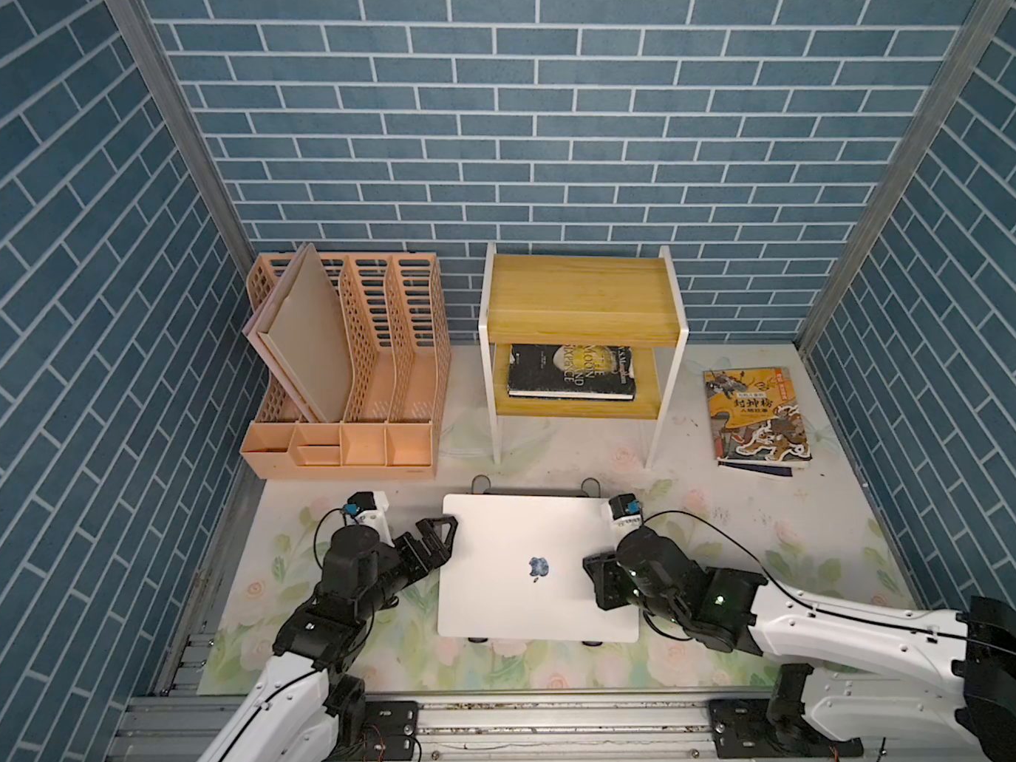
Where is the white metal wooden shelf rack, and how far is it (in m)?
(527, 299), 0.836 m
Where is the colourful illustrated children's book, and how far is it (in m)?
(756, 417), 1.086 m
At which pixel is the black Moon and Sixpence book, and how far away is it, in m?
(572, 372), 0.941 m
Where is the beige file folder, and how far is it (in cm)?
(308, 338), 101.2 cm
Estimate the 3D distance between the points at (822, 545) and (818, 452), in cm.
20.2
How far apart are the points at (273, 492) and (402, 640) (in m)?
0.38
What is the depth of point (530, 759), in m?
0.74
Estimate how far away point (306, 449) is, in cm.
98.7
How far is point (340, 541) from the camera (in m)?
0.65
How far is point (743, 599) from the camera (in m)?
0.59
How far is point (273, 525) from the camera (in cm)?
95.4
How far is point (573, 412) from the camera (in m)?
0.91
